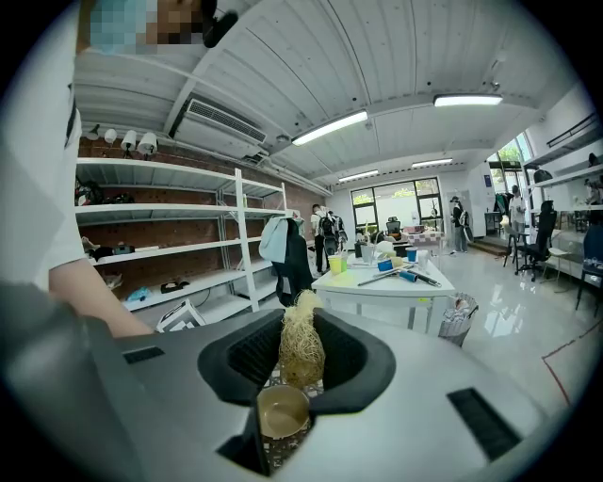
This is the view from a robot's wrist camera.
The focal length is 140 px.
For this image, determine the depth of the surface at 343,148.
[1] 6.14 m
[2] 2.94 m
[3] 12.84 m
[2]
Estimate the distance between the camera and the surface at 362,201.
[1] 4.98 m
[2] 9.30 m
[1]
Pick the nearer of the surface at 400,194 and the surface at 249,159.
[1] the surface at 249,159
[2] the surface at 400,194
[1]
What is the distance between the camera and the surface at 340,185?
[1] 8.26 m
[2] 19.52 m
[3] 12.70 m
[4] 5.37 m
[4]
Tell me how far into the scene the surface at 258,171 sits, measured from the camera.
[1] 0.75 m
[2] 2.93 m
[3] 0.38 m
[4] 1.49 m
[2]
